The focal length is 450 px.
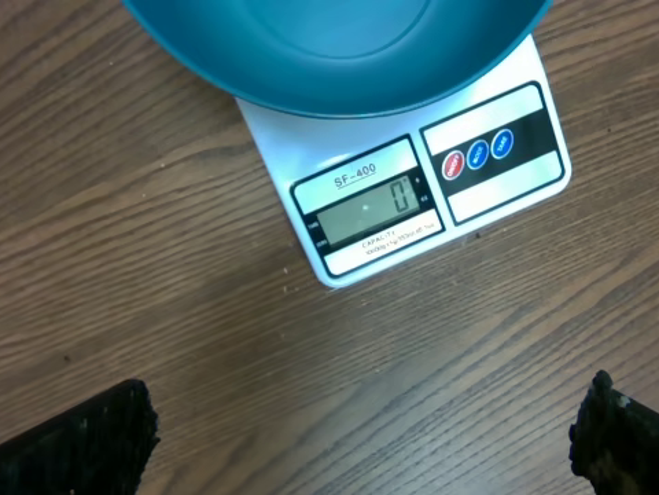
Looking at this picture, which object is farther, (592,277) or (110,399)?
(592,277)

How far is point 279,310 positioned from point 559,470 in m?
0.204

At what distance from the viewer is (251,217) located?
25.3 centimetres

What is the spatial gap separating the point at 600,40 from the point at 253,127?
0.201 m

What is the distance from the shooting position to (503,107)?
224mm

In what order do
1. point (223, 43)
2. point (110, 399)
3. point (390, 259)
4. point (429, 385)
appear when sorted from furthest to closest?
point (429, 385), point (390, 259), point (223, 43), point (110, 399)

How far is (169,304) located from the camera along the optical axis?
0.851ft

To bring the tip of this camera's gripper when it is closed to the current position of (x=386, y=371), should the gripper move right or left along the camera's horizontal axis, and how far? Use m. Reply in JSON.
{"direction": "right", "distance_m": 0.025}

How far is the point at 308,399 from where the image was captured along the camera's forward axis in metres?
0.264

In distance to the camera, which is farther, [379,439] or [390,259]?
[379,439]

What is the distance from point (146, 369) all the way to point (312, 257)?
117 millimetres

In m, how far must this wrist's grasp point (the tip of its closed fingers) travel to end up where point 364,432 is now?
0.188

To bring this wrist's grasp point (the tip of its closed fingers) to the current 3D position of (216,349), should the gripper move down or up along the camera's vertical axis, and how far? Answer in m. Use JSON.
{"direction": "down", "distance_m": 0.024}

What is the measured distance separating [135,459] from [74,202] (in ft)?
0.654

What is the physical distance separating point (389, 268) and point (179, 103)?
0.145m

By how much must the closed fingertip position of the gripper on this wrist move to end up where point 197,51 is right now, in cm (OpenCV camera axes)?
(-5.5, -10.3, 6.7)

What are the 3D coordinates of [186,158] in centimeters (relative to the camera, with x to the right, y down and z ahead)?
(-7.7, -4.8, 25.0)

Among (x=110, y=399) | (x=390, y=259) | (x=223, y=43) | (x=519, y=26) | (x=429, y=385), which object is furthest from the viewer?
(x=429, y=385)

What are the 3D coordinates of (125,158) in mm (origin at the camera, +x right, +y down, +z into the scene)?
(-109, -48, 251)

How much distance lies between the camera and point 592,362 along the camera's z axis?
0.259 metres

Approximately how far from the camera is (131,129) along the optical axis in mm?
249

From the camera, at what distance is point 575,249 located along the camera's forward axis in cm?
25.1

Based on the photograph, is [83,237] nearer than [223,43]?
No

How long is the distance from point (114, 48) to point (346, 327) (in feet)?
0.639

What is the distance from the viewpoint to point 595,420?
0.292 ft

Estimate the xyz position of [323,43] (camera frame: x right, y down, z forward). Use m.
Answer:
(-0.002, -0.093, 0.205)

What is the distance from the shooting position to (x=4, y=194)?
255 millimetres
